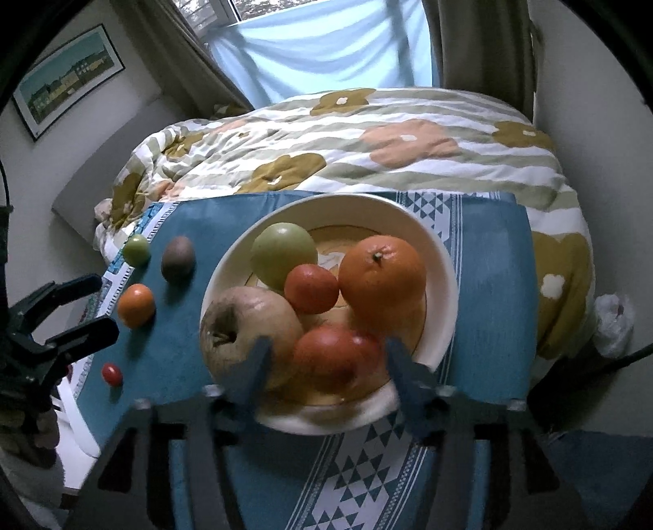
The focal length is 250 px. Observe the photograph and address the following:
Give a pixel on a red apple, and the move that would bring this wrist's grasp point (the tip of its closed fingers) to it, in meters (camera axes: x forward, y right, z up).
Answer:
[335,359], offset (-0.008, 0.003, -0.004)

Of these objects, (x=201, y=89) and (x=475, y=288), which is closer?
(x=475, y=288)

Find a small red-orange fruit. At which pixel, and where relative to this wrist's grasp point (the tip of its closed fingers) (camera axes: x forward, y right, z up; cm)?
[311,289], offset (2.7, -1.1, 3.0)

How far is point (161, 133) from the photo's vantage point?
89.9 centimetres

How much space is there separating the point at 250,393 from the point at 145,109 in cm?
184.8

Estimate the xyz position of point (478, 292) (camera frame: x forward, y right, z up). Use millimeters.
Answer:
(168, 117, -11)

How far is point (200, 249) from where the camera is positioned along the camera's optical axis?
0.967 feet

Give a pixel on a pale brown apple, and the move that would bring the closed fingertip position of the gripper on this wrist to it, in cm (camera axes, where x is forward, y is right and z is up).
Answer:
(249, 326), offset (0.4, -4.4, 1.0)

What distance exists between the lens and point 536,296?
145 mm

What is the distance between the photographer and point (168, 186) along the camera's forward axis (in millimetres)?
927

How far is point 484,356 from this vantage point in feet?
0.464

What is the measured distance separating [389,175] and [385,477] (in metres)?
0.599

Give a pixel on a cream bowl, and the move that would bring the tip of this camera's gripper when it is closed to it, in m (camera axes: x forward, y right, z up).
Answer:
(443,261), offset (0.030, 0.079, 0.048)

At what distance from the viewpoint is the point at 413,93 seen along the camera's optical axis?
0.746 meters

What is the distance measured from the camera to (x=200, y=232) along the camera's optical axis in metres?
0.318

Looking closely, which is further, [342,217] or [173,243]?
[173,243]

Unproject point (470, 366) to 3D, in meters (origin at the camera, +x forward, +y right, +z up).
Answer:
(0.142, 0.098, -0.060)

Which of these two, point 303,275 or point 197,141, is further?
point 197,141

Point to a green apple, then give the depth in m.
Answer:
(284, 255), 0.178 m

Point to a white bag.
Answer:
(614,322)

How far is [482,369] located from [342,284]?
4.48 inches

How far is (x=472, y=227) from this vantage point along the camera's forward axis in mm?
199

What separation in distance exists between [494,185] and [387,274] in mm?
498
